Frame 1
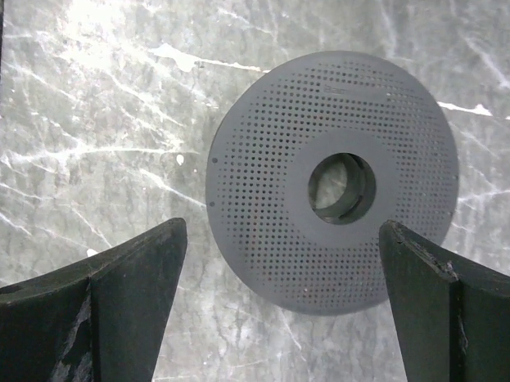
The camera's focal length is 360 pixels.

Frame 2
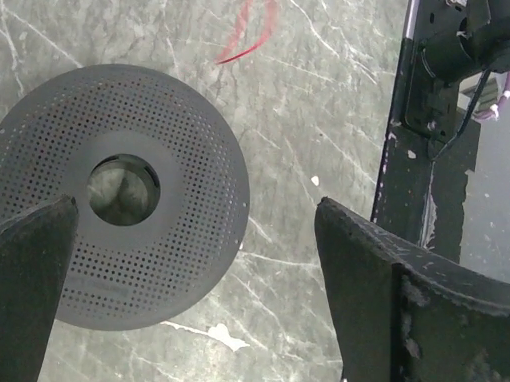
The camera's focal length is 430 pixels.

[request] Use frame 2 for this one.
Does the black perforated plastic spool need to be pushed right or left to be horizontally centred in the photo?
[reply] right
